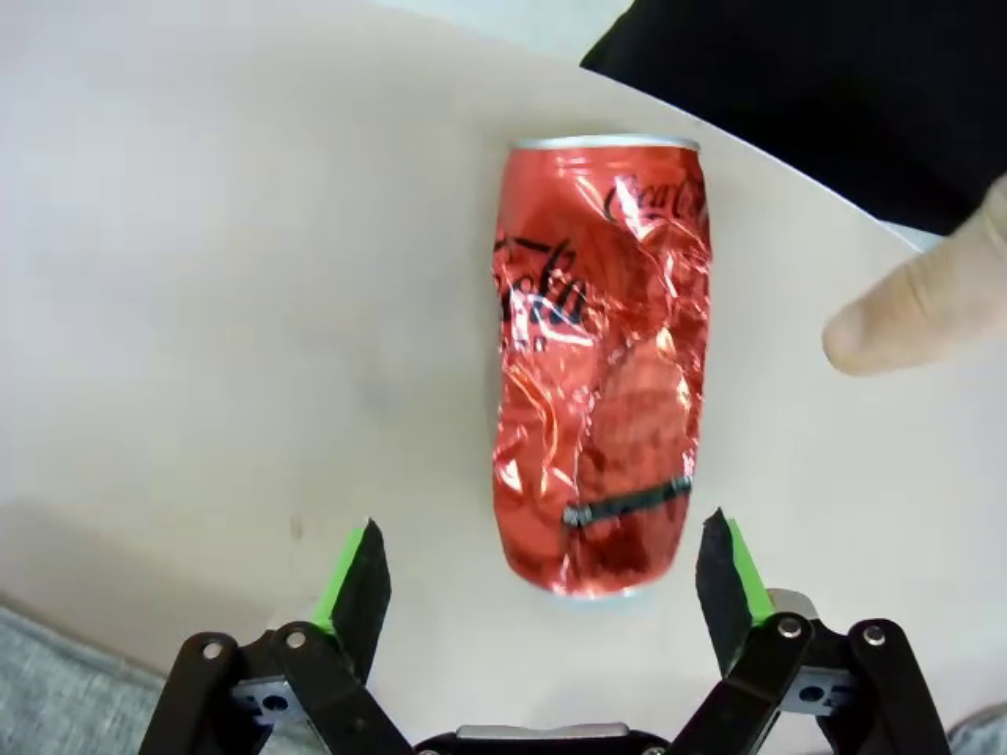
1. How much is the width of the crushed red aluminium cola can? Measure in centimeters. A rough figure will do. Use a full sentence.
The physical width of the crushed red aluminium cola can comes out to 5 centimetres.
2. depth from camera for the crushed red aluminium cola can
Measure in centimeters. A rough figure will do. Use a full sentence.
The depth at the crushed red aluminium cola can is 13 centimetres.
